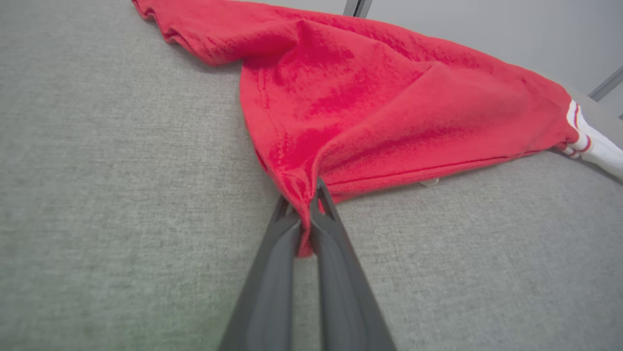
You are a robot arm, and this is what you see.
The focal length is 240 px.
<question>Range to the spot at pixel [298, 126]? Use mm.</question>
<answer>Around 139 millimeters.</answer>
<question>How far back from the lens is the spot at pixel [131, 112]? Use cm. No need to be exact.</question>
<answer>Around 13 centimeters.</answer>
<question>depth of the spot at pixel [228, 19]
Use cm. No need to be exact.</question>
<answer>Around 21 centimeters.</answer>
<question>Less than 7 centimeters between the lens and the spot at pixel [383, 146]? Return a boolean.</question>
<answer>False</answer>
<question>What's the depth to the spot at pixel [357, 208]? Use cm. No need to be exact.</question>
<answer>Around 12 centimeters.</answer>
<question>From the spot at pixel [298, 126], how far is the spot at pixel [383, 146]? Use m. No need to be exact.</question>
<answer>Around 0.05 meters.</answer>
